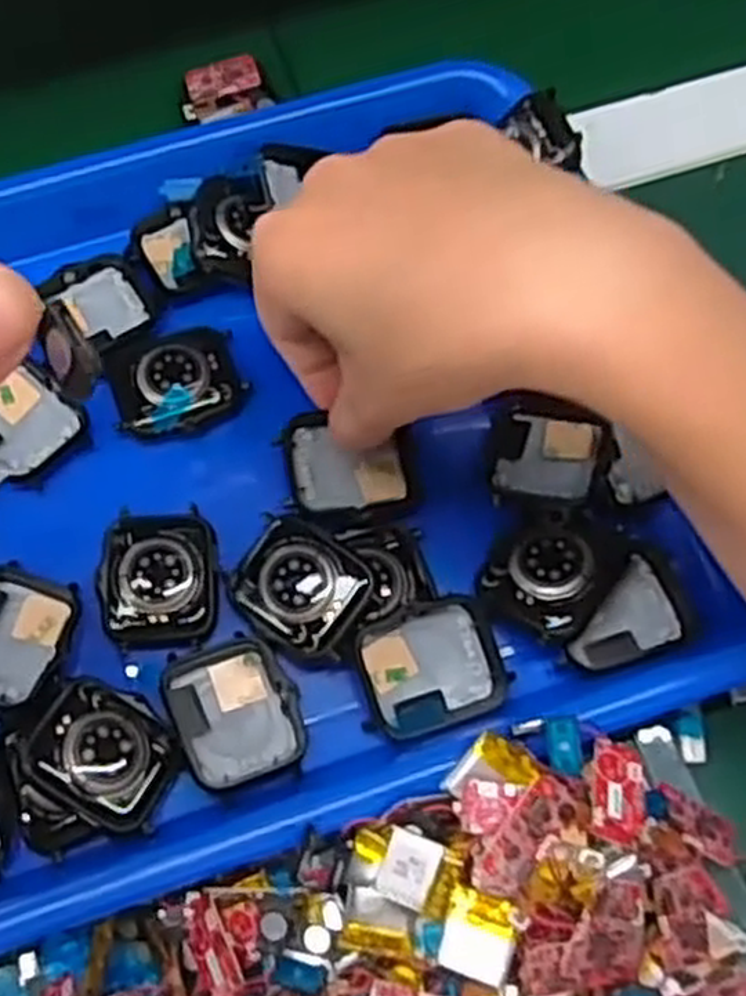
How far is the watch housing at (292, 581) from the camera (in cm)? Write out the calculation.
Edge pixels: (253, 549), (355, 630)
True span ≈ 4.1 cm
Apparent span = √((355 - 253)² + (630 - 549)²) = 130 px
Focal length ≈ 1040 px
Depth = focal length · true span / apparent span = 1040 · 4.1 / 130 = 32.8 cm
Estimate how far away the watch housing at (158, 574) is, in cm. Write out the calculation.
Edge pixels: (158, 516), (158, 650)
True span ≈ 4.2 cm
Apparent span = 650 - 516 = 134 px
Depth = focal length · true span / apparent span = 1040 · 4.2 / 134 = 32.6 cm
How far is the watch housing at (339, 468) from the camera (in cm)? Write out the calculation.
Edge pixels: (287, 473), (411, 473)
True span ≈ 4.0 cm
Apparent span = 411 - 287 = 124 px
Depth = focal length · true span / apparent span = 1040 · 4.0 / 124 = 33.5 cm
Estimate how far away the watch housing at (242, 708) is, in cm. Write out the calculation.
Edge pixels: (213, 649), (257, 784)
True span ≈ 4.3 cm
Apparent span = √((257 - 213)² + (784 - 649)²) = 142 px
Depth = focal length · true span / apparent span = 1040 · 4.3 / 142 = 31.5 cm
